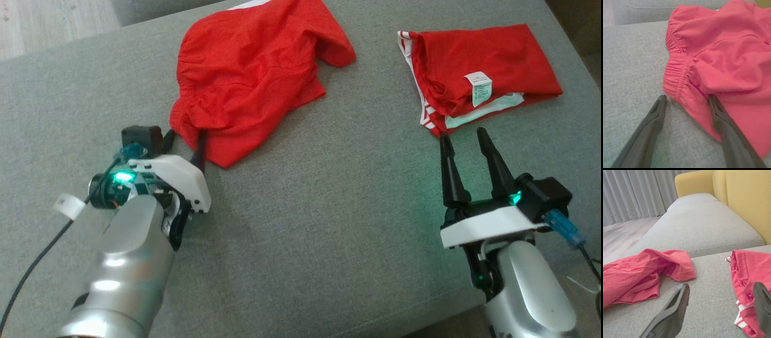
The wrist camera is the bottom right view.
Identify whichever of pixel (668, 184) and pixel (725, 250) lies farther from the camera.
pixel (668, 184)
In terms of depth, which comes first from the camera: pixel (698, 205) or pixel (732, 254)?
pixel (732, 254)
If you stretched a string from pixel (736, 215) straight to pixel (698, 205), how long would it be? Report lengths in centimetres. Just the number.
54.5
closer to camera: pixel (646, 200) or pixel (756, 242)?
pixel (756, 242)
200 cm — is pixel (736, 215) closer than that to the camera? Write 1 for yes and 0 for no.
1
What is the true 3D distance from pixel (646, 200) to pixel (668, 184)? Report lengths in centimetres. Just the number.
57.3
